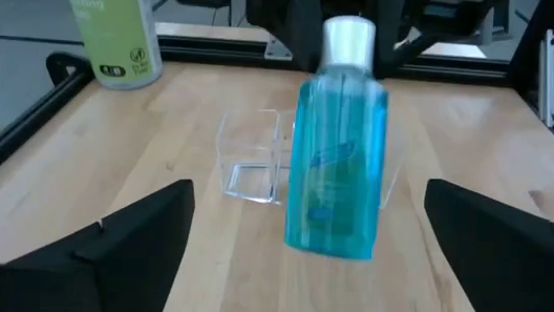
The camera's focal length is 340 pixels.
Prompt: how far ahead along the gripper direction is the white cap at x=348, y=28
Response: about 3.7 centimetres

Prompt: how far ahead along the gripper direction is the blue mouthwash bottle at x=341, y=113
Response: about 1.9 centimetres

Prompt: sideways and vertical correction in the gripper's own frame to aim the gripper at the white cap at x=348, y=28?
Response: 1.7 centimetres to the right; 4.8 centimetres up

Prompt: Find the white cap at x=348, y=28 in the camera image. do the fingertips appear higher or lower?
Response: lower

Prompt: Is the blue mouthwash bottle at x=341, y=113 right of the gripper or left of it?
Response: right

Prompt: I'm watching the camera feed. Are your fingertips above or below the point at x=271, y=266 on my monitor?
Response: above

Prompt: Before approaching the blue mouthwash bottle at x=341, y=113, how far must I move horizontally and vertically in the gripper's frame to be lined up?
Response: 1.2 centimetres to the right; 2.0 centimetres up

